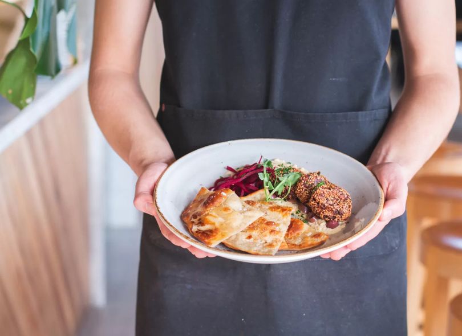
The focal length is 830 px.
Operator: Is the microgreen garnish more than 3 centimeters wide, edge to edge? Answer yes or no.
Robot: Yes.
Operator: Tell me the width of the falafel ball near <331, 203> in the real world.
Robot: 4.9 centimeters.
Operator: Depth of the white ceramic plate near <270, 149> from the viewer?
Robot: 104.8 centimeters.
